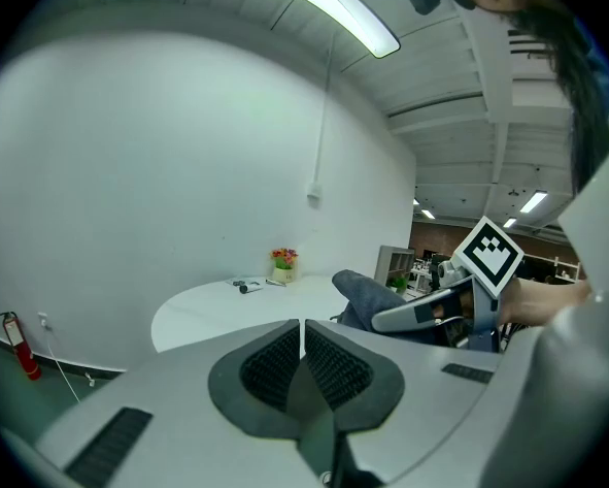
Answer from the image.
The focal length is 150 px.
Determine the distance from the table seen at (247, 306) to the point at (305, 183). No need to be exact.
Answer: Approximately 0.80 m
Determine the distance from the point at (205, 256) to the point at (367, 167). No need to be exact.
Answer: Approximately 1.47 m
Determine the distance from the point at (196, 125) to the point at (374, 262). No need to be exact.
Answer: Approximately 1.85 m
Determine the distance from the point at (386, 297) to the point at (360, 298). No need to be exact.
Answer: Approximately 0.04 m
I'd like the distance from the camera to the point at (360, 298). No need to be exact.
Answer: Approximately 0.20 m
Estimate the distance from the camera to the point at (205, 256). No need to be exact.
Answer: Approximately 0.71 m
